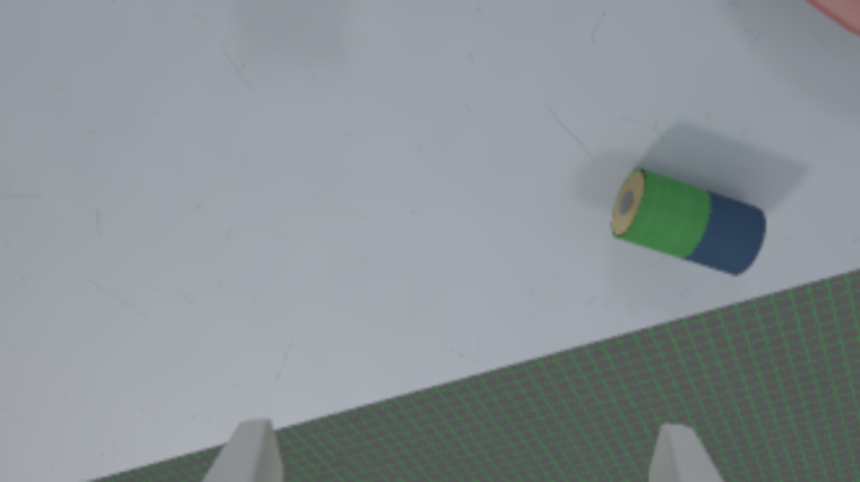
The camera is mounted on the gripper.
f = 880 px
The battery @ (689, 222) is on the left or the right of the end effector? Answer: Confirmed: right.
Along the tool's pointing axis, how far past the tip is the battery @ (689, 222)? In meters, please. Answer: Estimated 0.245 meters.
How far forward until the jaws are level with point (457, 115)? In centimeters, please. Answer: 27.8 centimeters from the fingertips.
